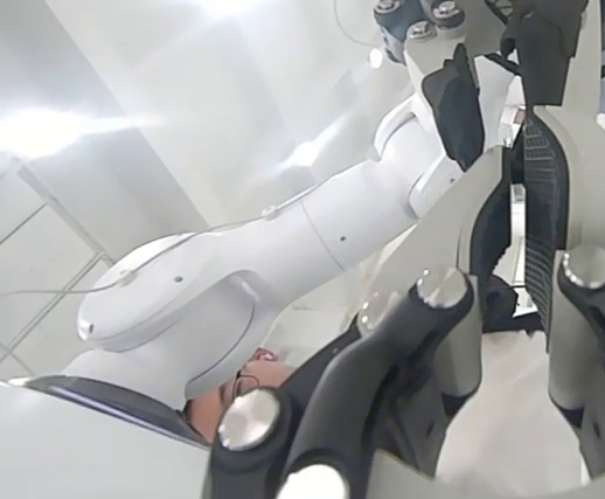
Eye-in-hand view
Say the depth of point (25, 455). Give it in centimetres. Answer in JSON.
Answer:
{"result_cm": 41.9}
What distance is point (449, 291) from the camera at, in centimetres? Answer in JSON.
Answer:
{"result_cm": 8.4}
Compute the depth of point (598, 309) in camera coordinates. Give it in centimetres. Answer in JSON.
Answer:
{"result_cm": 7.3}
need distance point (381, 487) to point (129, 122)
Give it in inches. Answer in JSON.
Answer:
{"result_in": 194.5}
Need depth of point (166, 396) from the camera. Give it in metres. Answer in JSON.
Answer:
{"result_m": 0.554}
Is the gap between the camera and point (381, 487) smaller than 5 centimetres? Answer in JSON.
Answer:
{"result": false}
